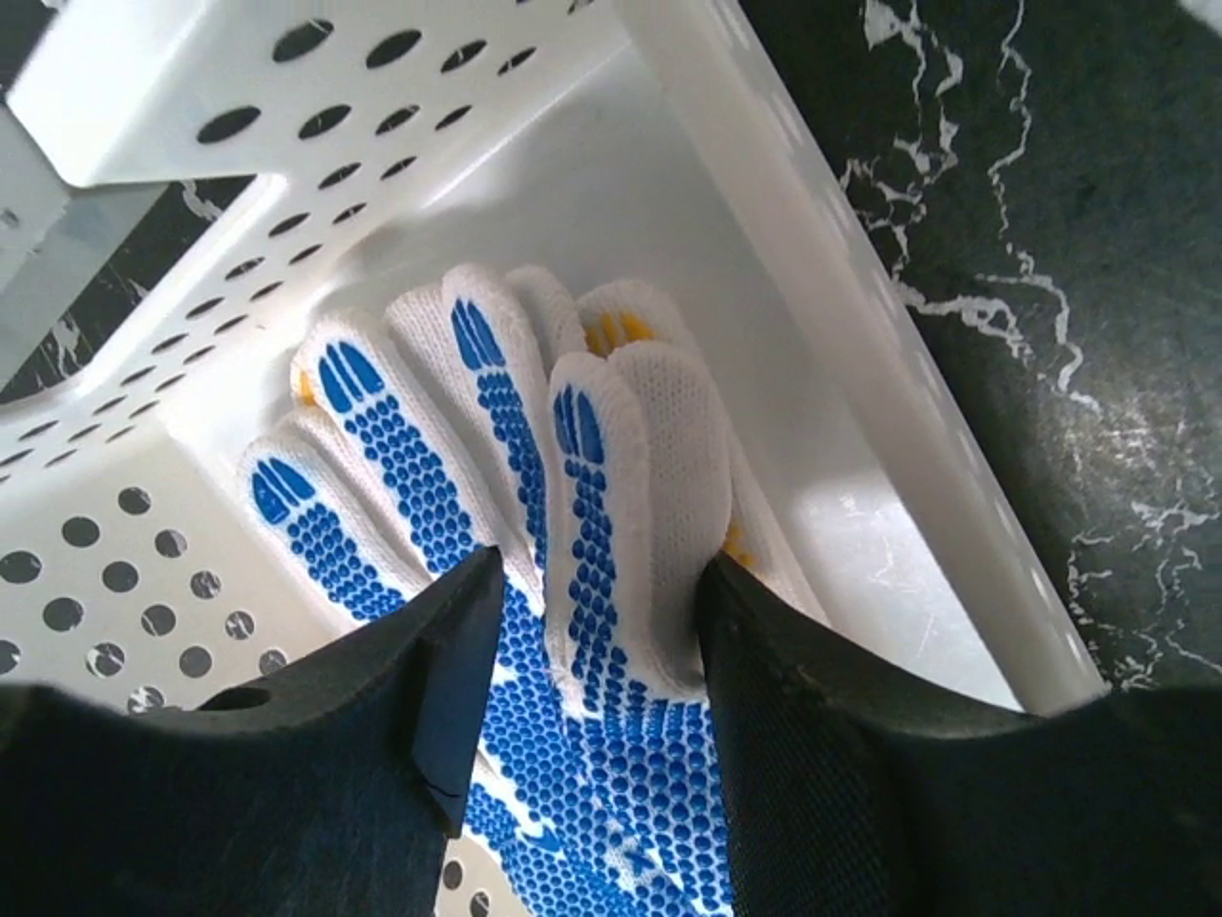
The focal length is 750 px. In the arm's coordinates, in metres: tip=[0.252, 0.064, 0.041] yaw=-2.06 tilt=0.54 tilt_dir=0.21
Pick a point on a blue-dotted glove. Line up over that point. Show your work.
Blue-dotted glove: pixel (440, 449)
Where the gripper would land: (599, 565)
Offset right in the image ≈ -0.033 m
Offset up in the image ≈ 0.020 m
Image right, in the arm's axes = (cos(yaw), sin(yaw)) = (cos(-2.06), sin(-2.06)) = (-0.470, -0.883)
Image up, in the arm's axes = (-sin(yaw), cos(yaw)) = (0.883, -0.470)
Move = offset right * image right + offset up * image up = -0.033 * (-0.470, -0.883) + 0.020 * (0.883, -0.470) = (0.033, 0.020) m
Target = tip + move = (0.252, 0.064) + (0.033, 0.020) = (0.285, 0.084) m
Length of the move = sqrt(0.033^2 + 0.020^2) = 0.039 m
Lined up before the move (within 0.02 m)? 0.039 >= 0.02, so no
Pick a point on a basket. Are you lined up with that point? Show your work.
Basket: pixel (600, 142)
Where the gripper would land: (599, 565)
Offset right in the image ≈ -0.007 m
Offset up in the image ≈ 0.077 m
Image right, in the arm's axes = (cos(yaw), sin(yaw)) = (cos(-2.06), sin(-2.06)) = (-0.470, -0.883)
Image up, in the arm's axes = (-sin(yaw), cos(yaw)) = (0.883, -0.470)
Move = offset right * image right + offset up * image up = -0.007 * (-0.470, -0.883) + 0.077 * (0.883, -0.470) = (0.071, -0.030) m
Target = tip + move = (0.252, 0.064) + (0.071, -0.030) = (0.323, 0.034) m
Length of the move = sqrt(0.071^2 + (-0.030)^2) = 0.077 m
Lined up (within 0.02 m)? 0.077 >= 0.02, so no
